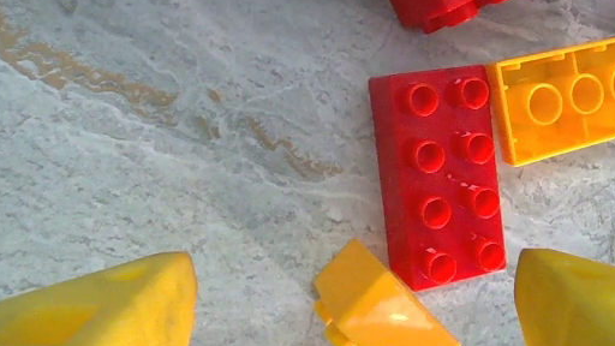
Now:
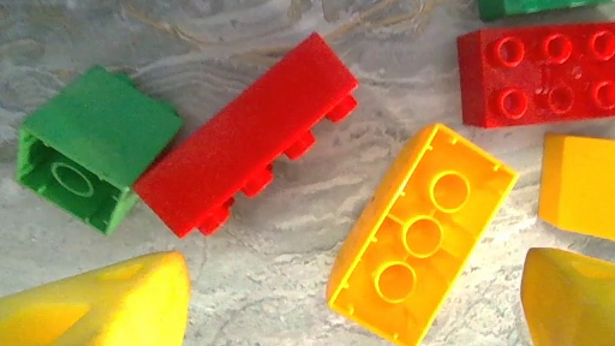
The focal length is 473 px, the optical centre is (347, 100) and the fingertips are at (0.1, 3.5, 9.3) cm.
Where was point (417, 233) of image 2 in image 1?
[583, 88]
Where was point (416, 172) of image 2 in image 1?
out of view
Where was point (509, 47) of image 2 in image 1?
out of view
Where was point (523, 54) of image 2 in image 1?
out of view
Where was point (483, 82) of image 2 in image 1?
out of view
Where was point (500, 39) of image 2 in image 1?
out of view
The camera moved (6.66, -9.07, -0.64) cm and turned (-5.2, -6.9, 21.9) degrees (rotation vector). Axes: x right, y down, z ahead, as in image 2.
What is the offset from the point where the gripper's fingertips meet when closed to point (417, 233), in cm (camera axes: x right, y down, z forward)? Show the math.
Same point in image 1: (583, 88)
Lens distortion: small
With the camera's turn undone = (583, 88) rotated by (5.2, 6.9, -21.9) degrees = (630, -63)
Disparity in y = -63 − 233 = -296 px
Pixels from centre = -63 − 100 = -163 px
Depth = (focal length × move down − pixels from centre × move ahead) / disparity = (473 × (-9.07) − (-163) × (-0.64)) / (-296) = (-4290.11 − 104.32) / (-296) = -4394.43 / (-296) = 14.8 cm
Right of the camera = (x − centre x) × depth / focal length = (417 − 347) × 14.8 / 473 = 2.2 cm
Down from the camera = (y − centre y) × depth / focal length = (233 − 100) × 14.8 / 473 = 4.2 cm
Offset = (right, down, depth) − fingertips = (2.2, 4.2, 14.8) − (0.1, 3.5, 9.3) = (2.1, 0.7, 5.5) cm
Between the fingers? no
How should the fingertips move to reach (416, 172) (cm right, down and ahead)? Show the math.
Same point in image 1: out of view, so can't triangulate
Depth by eye ≈ 14.5 cm
Right of the camera = (x − centre x) × depth / focal length = (416 − 347) × 14.5 / 473 = 2.1 cm
Down from the camera = (y − centre y) × depth / focal length = (172 − 100) × 14.5 / 473 = 2.2 cm
Offset = (right, down, depth) − fingertips = (2.1, 2.2, 14.5) − (0.1, 3.5, 9.3) = (2.0, -1.3, 5.2) cm
Between the fingers? no
